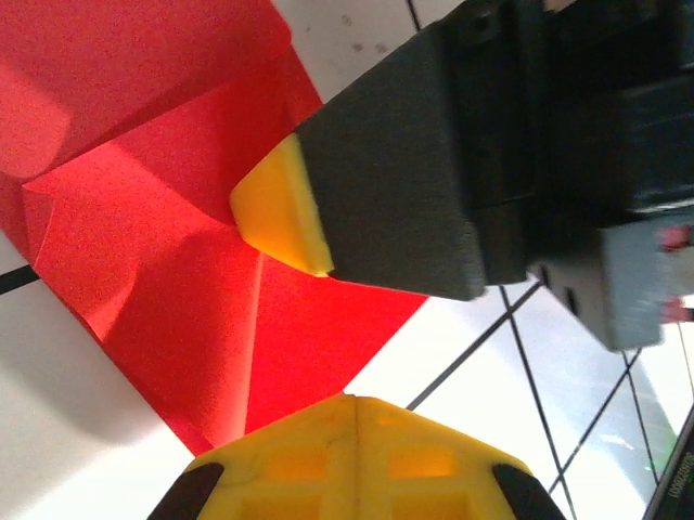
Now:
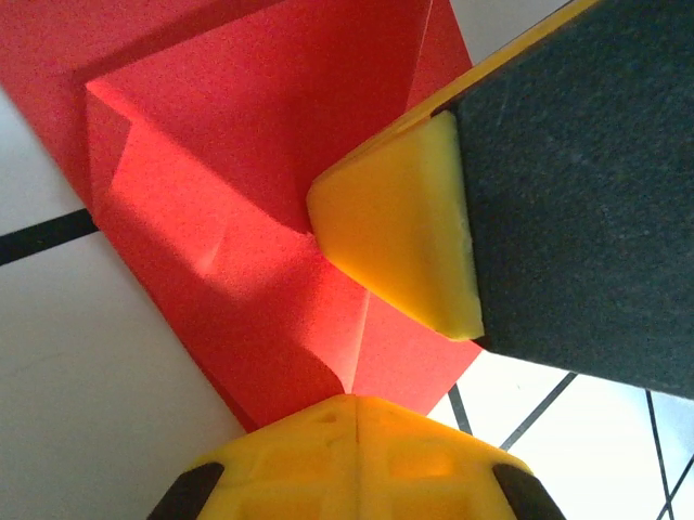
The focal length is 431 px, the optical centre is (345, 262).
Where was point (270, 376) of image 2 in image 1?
[175, 375]
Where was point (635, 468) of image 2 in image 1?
[525, 442]
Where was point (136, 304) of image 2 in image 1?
[68, 329]
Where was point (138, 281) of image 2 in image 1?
[69, 312]
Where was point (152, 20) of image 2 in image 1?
[71, 133]
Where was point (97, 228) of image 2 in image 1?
[38, 277]
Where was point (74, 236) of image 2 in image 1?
[20, 284]
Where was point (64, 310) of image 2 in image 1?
[15, 335]
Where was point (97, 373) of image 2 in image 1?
[40, 378]
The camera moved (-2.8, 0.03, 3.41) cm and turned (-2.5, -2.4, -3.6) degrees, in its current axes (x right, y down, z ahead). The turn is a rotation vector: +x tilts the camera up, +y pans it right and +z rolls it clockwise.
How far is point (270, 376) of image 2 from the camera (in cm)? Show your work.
In image 1: (175, 375)
Lens distortion: small
Without the rotation = (175, 375) rotated by (2.5, 2.4, 3.6) degrees = (191, 344)
Shift in x = 191 - 270 = -79 px
Pixels from centre = 191 - 345 = -154 px
Depth = (focal length * move right - pixels from centre * move ahead) / shift = (431 * (-2.8) - (-154) * 3.41) / (-79) = (-1206.8 - (-525.14)) / (-79) = -681.66 / (-79) = 8.6 cm
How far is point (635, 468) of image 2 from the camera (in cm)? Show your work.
In image 1: (525, 442)
Lens distortion: small
Without the rotation = (525, 442) rotated by (2.5, 2.4, 3.6) degrees = (532, 435)
Shift in x = 532 - 635 = -103 px
Pixels from centre = 532 - 345 = 187 px
Depth = (focal length * move right - pixels from centre * move ahead) / shift = (431 * (-2.8) - 187 * 3.41) / (-103) = (-1206.8 - 637.67) / (-103) = -1844.47 / (-103) = 17.9 cm
